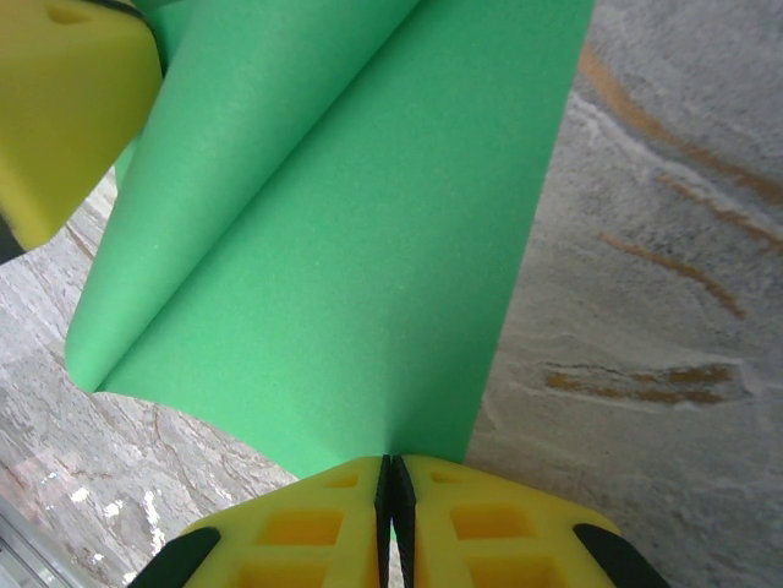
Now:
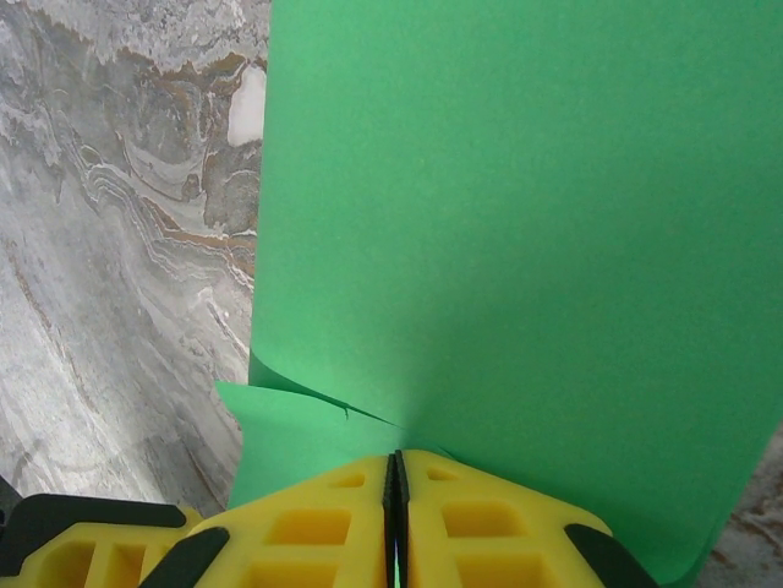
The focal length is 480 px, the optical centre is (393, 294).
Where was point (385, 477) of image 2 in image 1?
on the gripper
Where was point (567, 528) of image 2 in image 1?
on the gripper
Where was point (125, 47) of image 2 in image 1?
out of view
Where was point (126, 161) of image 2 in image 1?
out of view
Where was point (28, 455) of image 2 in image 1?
out of view
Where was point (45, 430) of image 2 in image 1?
out of view
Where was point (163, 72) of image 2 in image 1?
out of view
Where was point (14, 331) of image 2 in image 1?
out of view
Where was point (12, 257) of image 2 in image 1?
out of view
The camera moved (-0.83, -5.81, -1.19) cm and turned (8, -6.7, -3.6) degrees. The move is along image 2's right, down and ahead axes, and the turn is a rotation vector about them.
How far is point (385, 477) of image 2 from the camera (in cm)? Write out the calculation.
Same point in image 1: it moves with the camera, so can't triangulate
Depth by eye: about 7.8 cm
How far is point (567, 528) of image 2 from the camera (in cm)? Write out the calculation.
Same point in image 1: it moves with the camera, so can't triangulate
Depth by eye: about 6.2 cm
